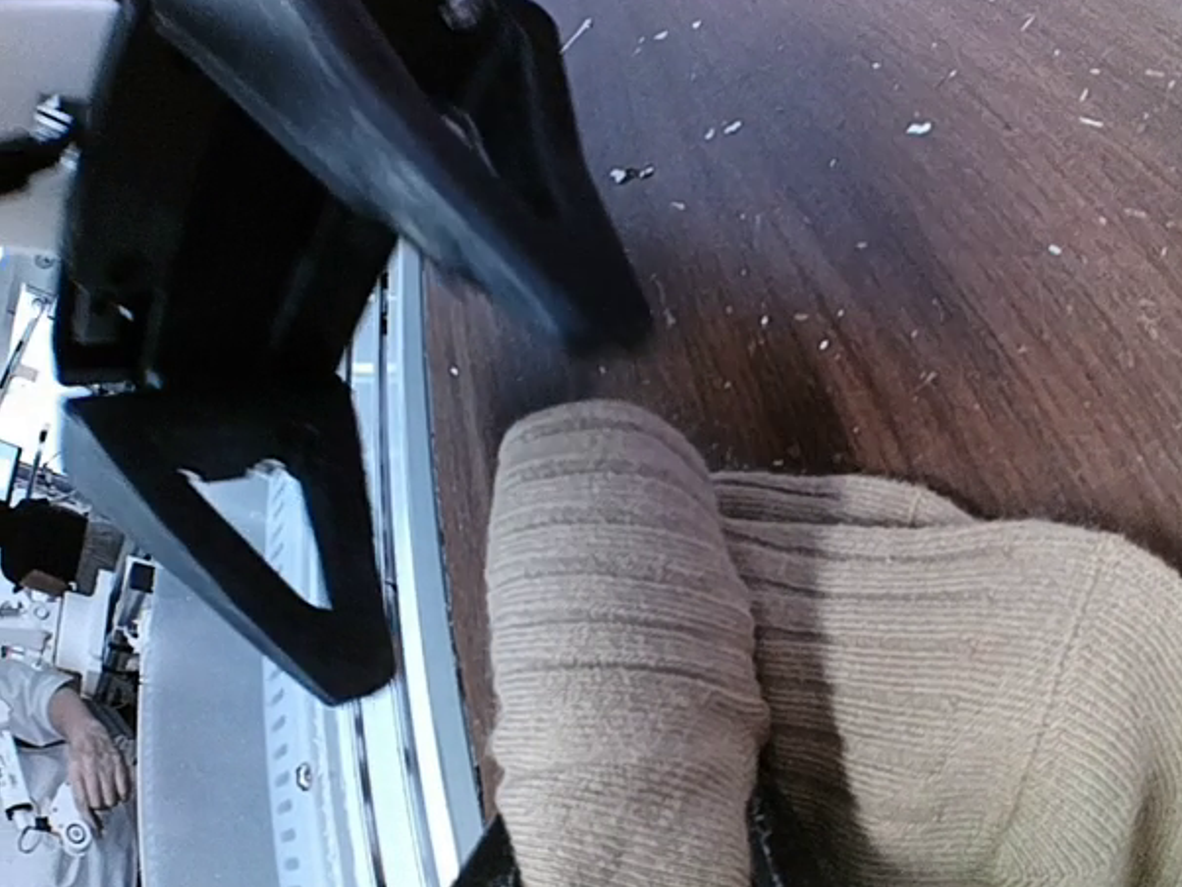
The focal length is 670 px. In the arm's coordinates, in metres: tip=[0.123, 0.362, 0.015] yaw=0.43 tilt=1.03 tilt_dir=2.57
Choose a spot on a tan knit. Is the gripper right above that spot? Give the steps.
Tan knit: at (1004, 699)
Spot straight below the gripper: (699, 787)
Error right in the image ≈ 0.052 m
Error up in the image ≈ 0.011 m
Image right, in the arm's axes = (cos(yaw), sin(yaw)) = (cos(0.43), sin(0.43)) = (0.909, 0.417)
Image up, in the arm's axes = (-sin(yaw), cos(yaw)) = (-0.417, 0.909)
Move = error right · image right + error up · image up = 0.052 · (0.909, 0.417) + 0.011 · (-0.417, 0.909) = (0.043, 0.032) m
Goal = tip + move = (0.123, 0.362) + (0.043, 0.032) = (0.166, 0.394) m
Distance to move = √(0.043² + 0.032²) = 0.054 m
Lined up (within 0.02 m)? 0.054 ≥ 0.02, so no
